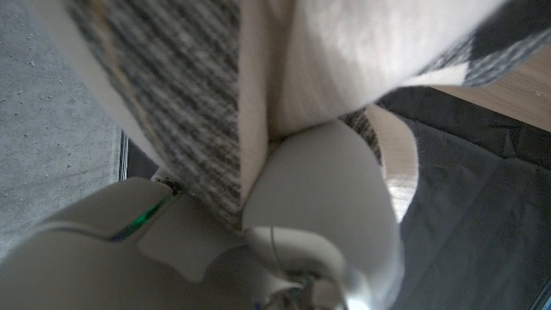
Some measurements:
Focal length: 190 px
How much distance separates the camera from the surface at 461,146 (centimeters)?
Roughly 57.6 cm.
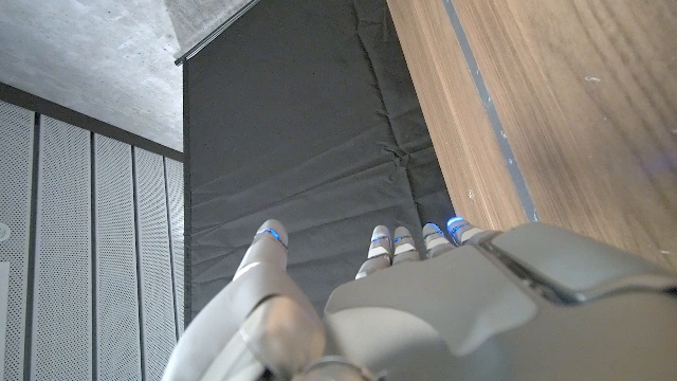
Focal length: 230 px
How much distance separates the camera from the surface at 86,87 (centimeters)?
Roughly 110.1 cm.
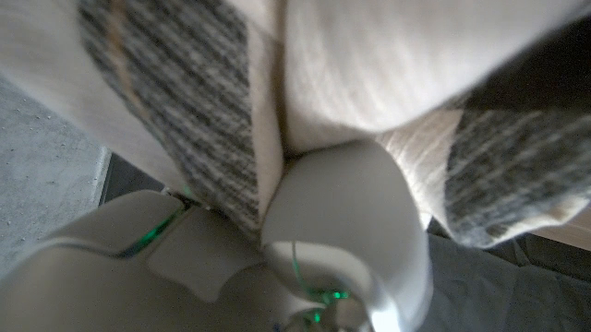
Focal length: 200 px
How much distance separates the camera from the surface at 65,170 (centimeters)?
Roughly 48.9 cm.
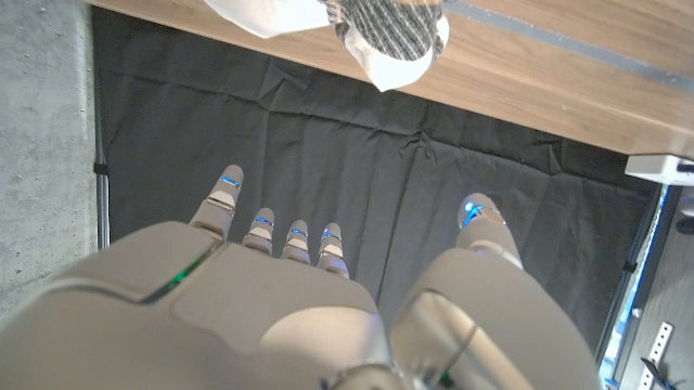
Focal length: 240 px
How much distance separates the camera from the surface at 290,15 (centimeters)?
Roughly 20.1 cm.
